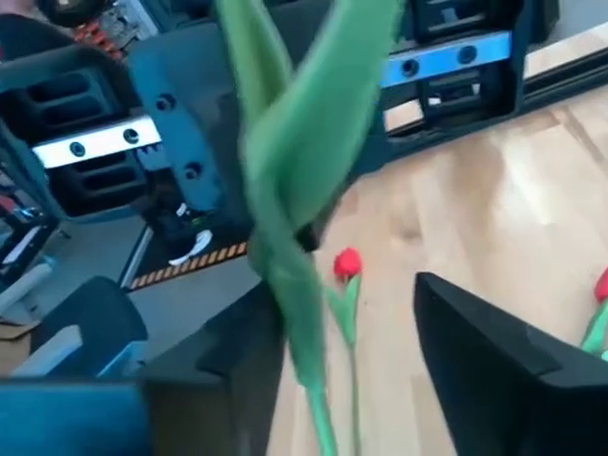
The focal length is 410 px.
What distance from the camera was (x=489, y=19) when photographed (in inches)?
5.84

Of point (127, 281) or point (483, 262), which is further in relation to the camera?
point (127, 281)

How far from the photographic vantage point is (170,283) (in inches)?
100.11

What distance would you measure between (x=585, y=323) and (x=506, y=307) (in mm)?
75

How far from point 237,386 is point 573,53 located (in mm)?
898

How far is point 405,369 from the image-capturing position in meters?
0.46

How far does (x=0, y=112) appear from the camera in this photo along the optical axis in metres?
0.14

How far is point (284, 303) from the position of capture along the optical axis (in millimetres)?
96

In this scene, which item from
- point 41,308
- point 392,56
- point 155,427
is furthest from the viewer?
point 41,308

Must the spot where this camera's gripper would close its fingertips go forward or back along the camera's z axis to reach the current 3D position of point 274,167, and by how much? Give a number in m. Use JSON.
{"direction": "back", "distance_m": 0.025}

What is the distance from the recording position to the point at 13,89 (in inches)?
5.36

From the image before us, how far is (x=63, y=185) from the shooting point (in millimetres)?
157

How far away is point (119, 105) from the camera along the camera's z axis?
149mm

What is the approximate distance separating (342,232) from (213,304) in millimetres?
1644

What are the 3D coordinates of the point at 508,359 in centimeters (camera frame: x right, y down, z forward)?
(3.2, 2.1, 6.4)

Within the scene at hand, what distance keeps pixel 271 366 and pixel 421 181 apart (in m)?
0.64

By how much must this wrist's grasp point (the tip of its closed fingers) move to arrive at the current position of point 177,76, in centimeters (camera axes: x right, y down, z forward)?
(-5.0, -6.5, 1.8)

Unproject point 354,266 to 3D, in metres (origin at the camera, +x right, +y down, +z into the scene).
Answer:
(0.072, 0.055, 0.593)

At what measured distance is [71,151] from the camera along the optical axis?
14.9 centimetres

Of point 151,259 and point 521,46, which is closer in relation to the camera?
point 521,46

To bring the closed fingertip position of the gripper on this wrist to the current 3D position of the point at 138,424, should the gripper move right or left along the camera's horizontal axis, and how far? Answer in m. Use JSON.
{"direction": "left", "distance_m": 0.025}

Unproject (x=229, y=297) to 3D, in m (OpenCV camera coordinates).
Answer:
(-0.388, 0.362, 2.176)

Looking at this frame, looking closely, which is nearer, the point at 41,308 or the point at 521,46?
the point at 521,46

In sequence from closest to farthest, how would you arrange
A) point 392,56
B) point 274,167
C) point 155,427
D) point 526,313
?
point 155,427 < point 274,167 < point 392,56 < point 526,313

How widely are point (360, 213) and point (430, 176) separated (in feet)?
0.42

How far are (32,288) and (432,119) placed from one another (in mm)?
1957

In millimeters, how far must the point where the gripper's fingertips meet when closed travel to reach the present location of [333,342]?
442
